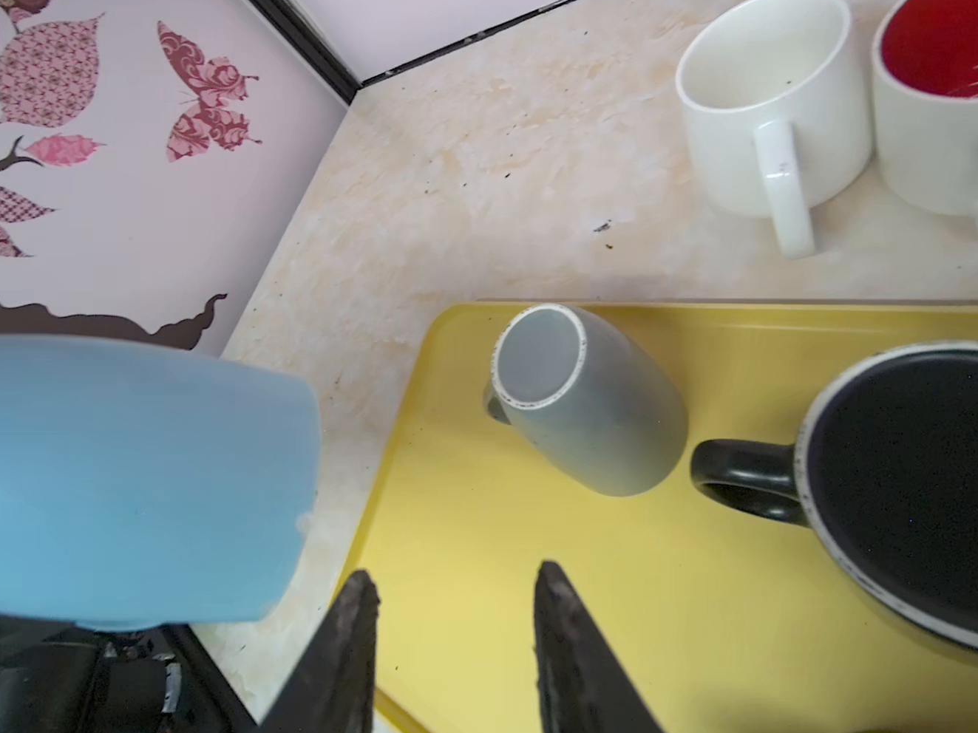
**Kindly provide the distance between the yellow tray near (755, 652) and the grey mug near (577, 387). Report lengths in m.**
0.138 metres.

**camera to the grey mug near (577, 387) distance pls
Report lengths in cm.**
21.9 centimetres.

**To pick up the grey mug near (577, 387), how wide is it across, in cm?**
6.8 centimetres.

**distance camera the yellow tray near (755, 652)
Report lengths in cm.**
22.3 centimetres.

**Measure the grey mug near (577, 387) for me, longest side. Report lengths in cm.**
11.3 centimetres.

